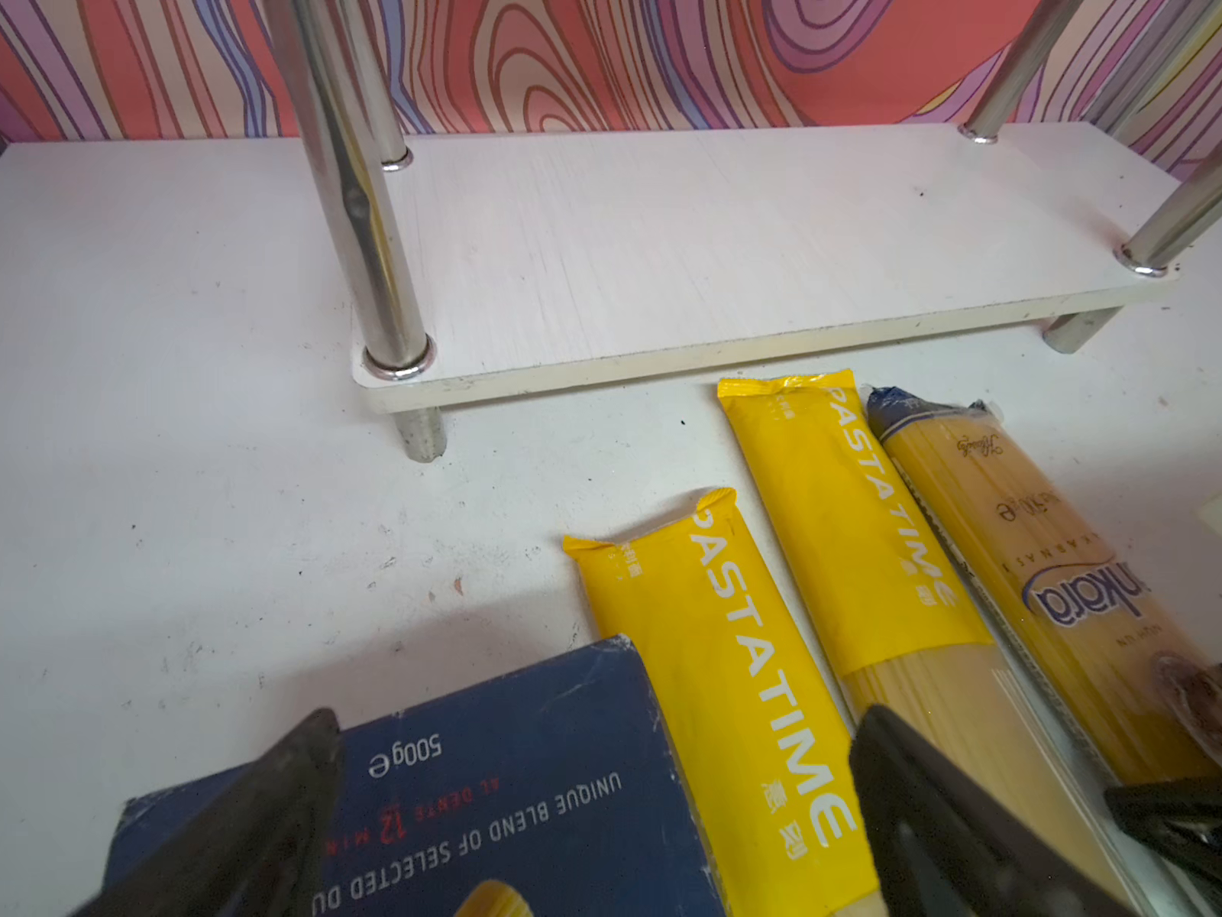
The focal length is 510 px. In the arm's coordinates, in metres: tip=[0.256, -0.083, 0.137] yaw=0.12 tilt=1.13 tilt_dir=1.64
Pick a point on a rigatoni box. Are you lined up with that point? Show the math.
Rigatoni box: at (516, 763)
Going straight down, the gripper lands at: (569, 787)
Error right in the picture ~ -0.015 m
Error up in the picture ~ 0.005 m
Picture right, in the arm's axes = (cos(yaw), sin(yaw)) = (cos(0.12), sin(0.12)) = (0.993, 0.120)
Picture up, in the arm's axes = (-sin(yaw), cos(yaw)) = (-0.120, 0.993)
Move = error right * picture right + error up * picture up = -0.015 * (0.993, 0.120) + 0.005 * (-0.120, 0.993) = (-0.015, 0.003) m
Target = tip + move = (0.256, -0.083) + (-0.015, 0.003) = (0.241, -0.080) m
Distance to move = sqrt((-0.015)**2 + 0.003**2) = 0.015 m
Lined up (within 0.02 m)? 0.015 < 0.02, so yes
